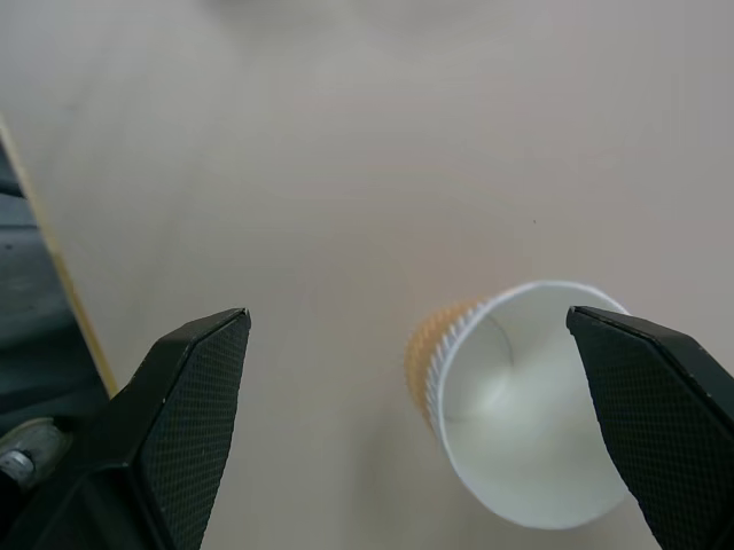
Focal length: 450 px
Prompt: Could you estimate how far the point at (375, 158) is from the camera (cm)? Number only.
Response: 21.8

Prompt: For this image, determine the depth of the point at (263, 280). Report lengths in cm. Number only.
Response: 20.8

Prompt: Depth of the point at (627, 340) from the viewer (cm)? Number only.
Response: 8.1

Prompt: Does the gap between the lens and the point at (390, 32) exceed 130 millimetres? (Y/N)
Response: Y.

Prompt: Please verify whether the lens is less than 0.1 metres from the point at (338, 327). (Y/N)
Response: N.

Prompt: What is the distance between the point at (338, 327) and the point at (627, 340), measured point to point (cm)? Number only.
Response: 14.4

